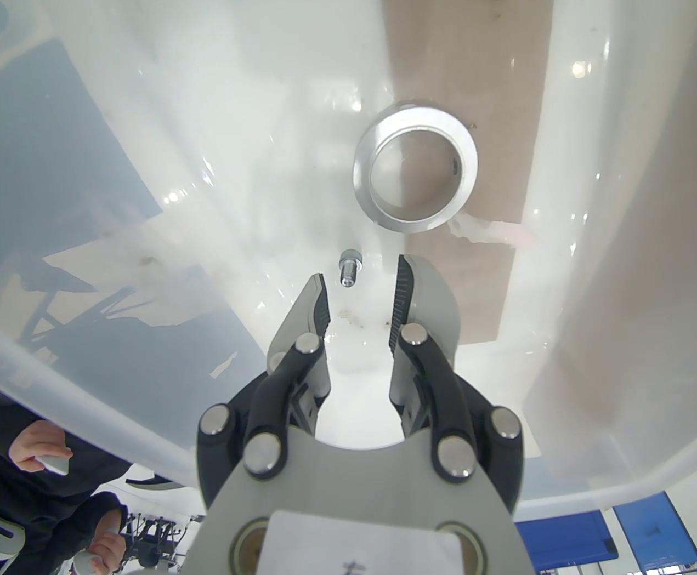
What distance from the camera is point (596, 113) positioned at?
0.096 meters

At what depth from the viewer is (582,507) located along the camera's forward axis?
5.17 inches

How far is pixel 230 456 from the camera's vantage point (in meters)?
0.065

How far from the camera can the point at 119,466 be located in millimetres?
690

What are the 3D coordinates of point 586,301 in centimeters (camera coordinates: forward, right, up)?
(15.7, 15.1, -0.9)

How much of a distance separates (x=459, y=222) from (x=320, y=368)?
0.100 metres

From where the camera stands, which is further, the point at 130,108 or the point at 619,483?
the point at 619,483

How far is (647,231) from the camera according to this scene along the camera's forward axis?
0.392 feet

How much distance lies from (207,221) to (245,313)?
0.067 metres

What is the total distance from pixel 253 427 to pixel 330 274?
99mm

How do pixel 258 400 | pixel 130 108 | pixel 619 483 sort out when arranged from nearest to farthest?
pixel 258 400 < pixel 130 108 < pixel 619 483

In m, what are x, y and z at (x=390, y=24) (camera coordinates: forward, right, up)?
(0.082, 0.015, 0.091)

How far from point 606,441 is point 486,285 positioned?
115 mm

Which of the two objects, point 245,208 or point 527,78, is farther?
point 245,208

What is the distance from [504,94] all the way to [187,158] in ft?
0.441

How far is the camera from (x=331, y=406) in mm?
259

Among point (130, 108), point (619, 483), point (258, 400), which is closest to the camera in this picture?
point (258, 400)

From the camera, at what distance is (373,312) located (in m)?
0.174

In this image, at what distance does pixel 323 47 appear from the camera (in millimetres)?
87

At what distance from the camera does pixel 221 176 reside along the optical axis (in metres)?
0.117

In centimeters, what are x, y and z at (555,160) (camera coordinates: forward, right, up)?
(11.0, 9.4, 5.7)

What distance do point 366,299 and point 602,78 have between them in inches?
5.78

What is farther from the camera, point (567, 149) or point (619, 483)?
point (619, 483)
